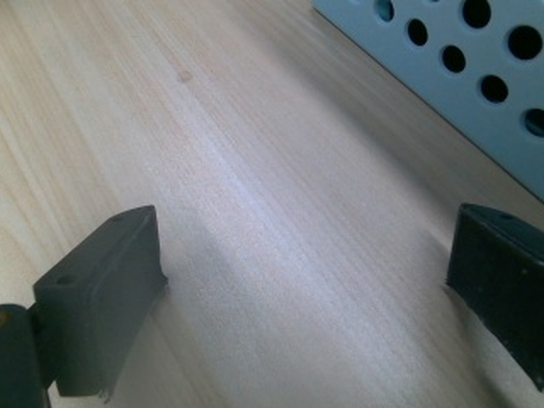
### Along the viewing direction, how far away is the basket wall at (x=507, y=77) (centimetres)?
9.9 centimetres

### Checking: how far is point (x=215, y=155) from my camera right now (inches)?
4.8 inches

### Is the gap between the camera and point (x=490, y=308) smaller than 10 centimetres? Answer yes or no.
Yes

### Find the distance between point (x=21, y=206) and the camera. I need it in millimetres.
114 millimetres

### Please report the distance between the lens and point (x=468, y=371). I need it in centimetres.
8.9 centimetres

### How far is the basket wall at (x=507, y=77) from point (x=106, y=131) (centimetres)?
12.4 centimetres

